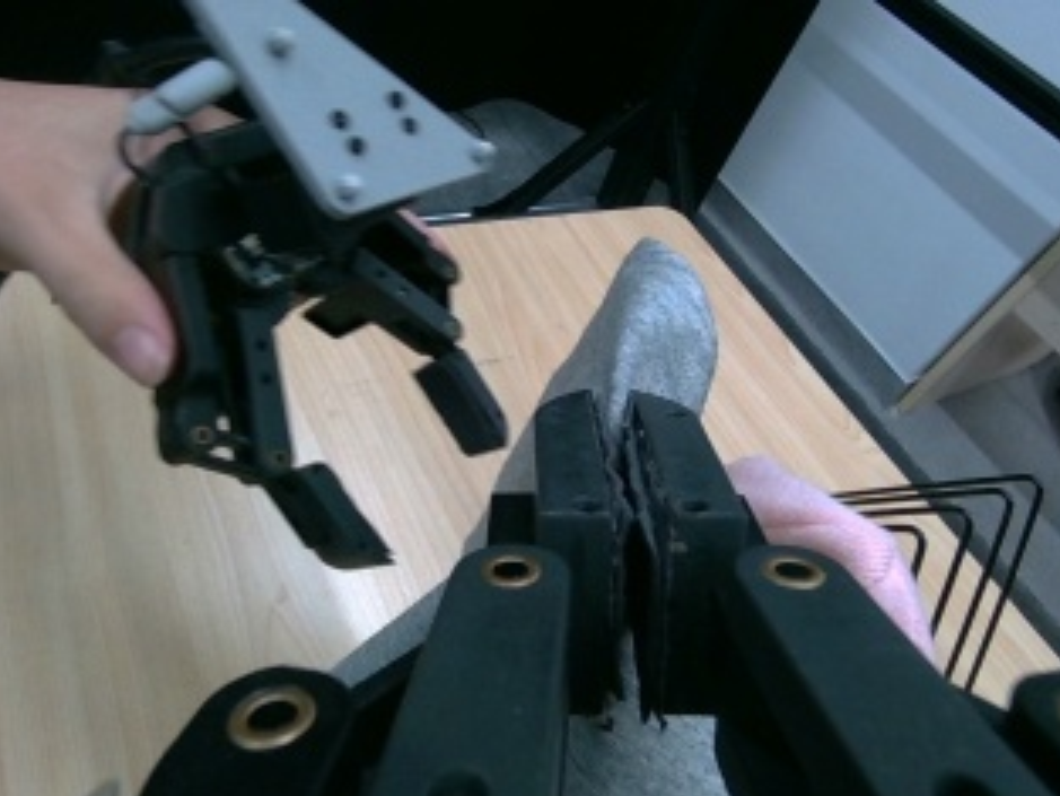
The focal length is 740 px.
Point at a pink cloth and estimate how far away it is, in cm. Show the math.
Position in the image: (804, 519)
Endpoints: (733, 465), (924, 607)
Apparent size = sqrt((924 - 733)^2 + (607 - 465)^2) = 238 px
Actual size ≈ 8.5 cm
Distance = focal length * actual size / apparent size = 740 * 8.5 / 238 = 26.4 cm
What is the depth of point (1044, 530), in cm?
148.2
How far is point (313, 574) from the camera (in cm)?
39.6
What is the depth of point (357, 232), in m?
0.21
